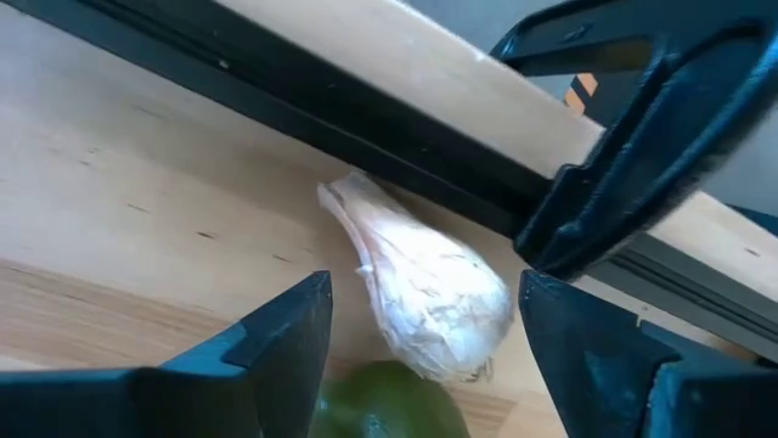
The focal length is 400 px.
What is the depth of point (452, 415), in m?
0.133
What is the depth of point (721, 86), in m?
0.091
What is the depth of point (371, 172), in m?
0.110
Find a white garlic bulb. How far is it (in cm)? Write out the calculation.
Position in the image: (424, 292)
Edges: (376, 316), (442, 232)
Span in the image = √((442 − 376)² + (316 − 232)²) = 107 px
Actual span ≈ 2.9 cm
Distance from the camera = focal length × actual span / span in the image = 400 × 2.9 / 107 = 10.8 cm
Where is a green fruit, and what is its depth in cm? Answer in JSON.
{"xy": [389, 399], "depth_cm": 12.2}
